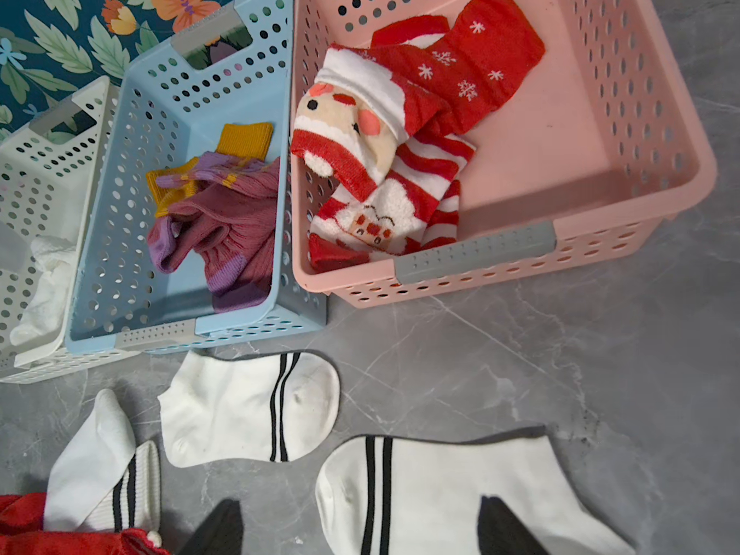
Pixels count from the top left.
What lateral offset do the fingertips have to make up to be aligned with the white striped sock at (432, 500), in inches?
2.1 in to the right.

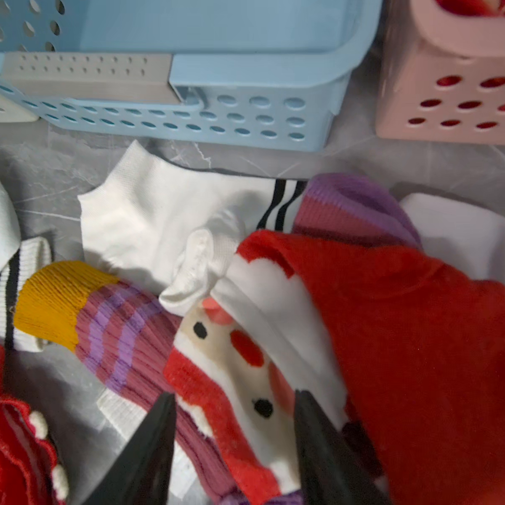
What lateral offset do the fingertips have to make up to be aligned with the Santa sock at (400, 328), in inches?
2.5 in to the right.

